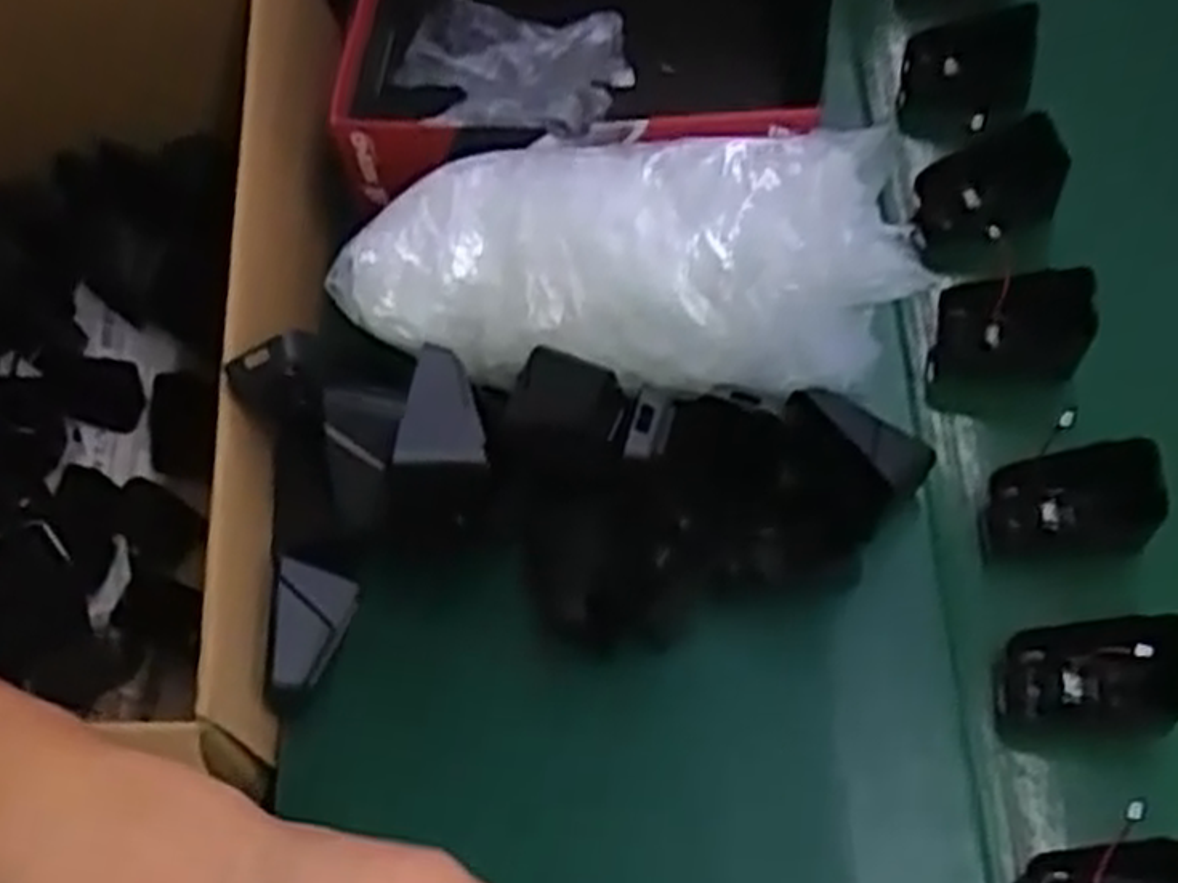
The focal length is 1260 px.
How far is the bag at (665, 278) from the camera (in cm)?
58.0
